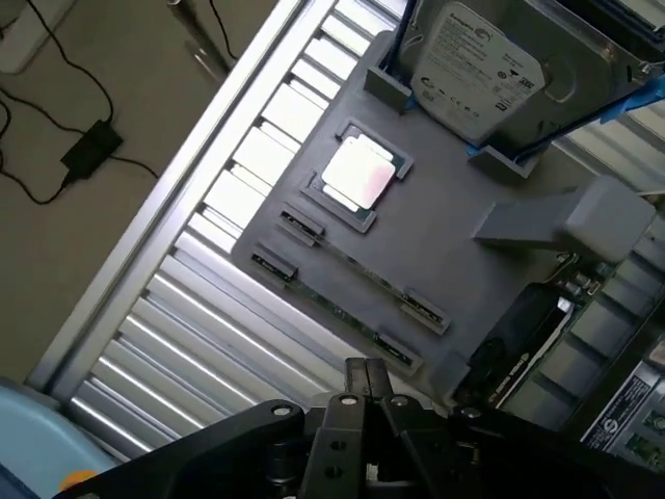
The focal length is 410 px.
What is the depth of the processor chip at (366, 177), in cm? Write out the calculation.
True span ≈ 4.2 cm
Edge pixels: (335, 156), (384, 189)
Span in pixels = √((384 − 335)² + (189 − 156)²) = 59 px
Depth = focal length × true span ÷ span in pixels = 410 × 4.2 ÷ 59 = 29.2 cm
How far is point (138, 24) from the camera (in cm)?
115.5
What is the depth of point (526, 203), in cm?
24.8
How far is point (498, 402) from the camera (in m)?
0.237
